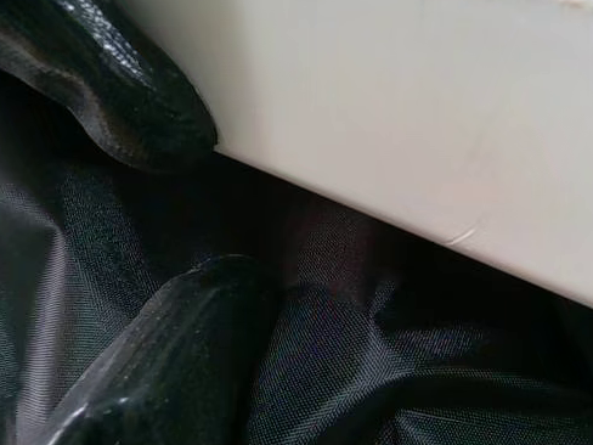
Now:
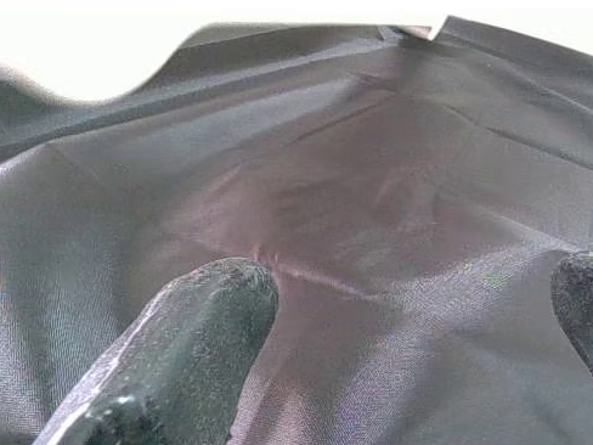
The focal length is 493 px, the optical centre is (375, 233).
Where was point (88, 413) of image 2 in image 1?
on the gripper
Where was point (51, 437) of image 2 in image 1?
on the gripper
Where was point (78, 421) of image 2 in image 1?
on the gripper
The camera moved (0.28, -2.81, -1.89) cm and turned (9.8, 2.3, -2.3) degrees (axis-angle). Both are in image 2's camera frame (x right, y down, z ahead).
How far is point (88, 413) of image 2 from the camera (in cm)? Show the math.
Same point in image 1: it moves with the camera, so can't triangulate
Estimated depth ≈ 5.6 cm
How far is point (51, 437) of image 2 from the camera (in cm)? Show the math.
Same point in image 1: it moves with the camera, so can't triangulate
Estimated depth ≈ 5.7 cm
